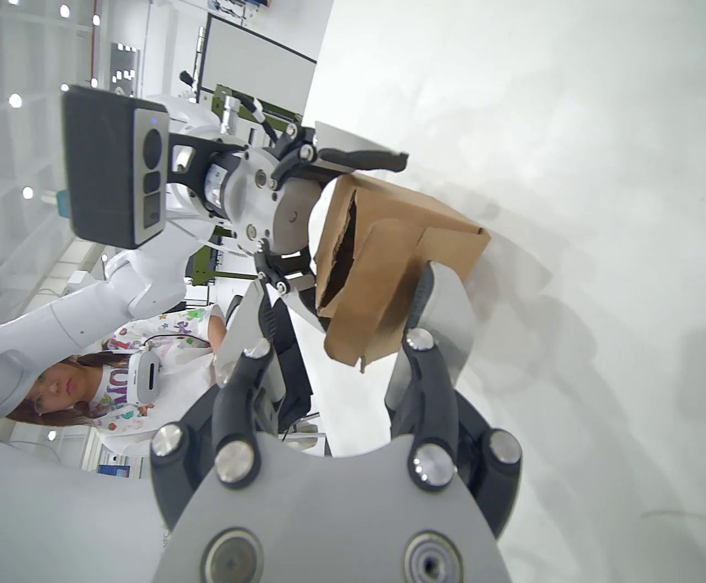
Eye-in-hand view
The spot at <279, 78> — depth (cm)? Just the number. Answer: 126
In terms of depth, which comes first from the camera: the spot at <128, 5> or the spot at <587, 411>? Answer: spot at <587, 411>
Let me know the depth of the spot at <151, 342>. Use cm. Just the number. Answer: 83
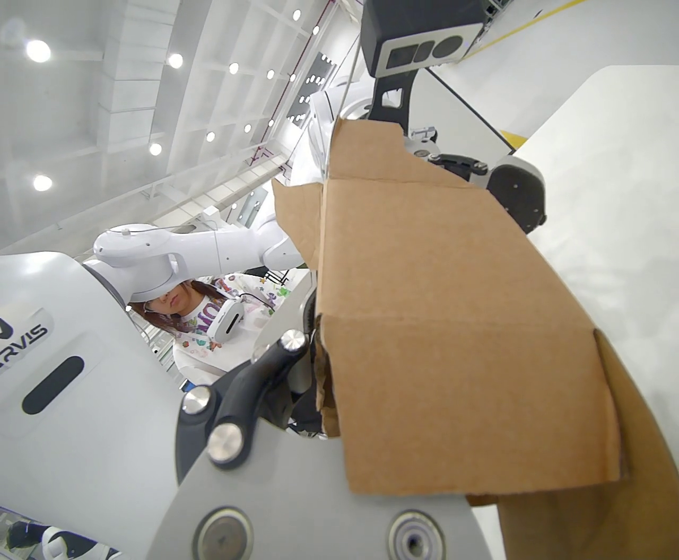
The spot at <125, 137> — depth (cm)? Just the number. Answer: 401
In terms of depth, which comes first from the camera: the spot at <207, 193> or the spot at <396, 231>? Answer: spot at <396, 231>
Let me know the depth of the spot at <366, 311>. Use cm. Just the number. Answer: 7
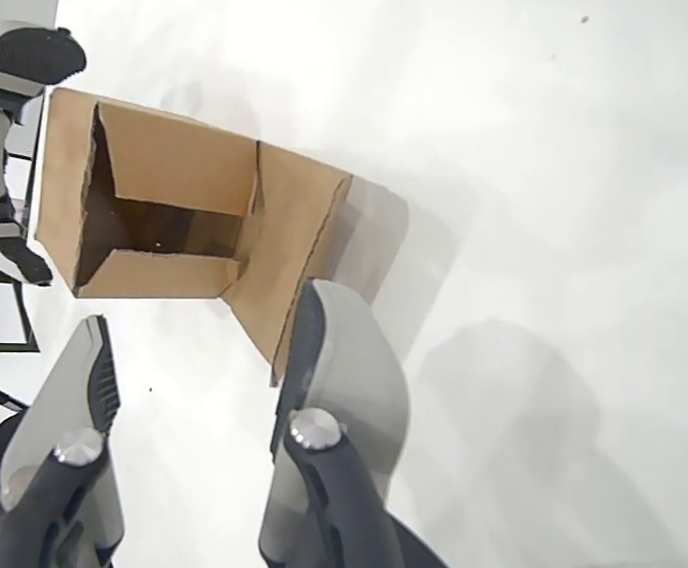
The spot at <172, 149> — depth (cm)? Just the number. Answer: 19
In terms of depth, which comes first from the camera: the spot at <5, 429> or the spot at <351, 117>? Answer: spot at <351, 117>
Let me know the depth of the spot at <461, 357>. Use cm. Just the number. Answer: 16
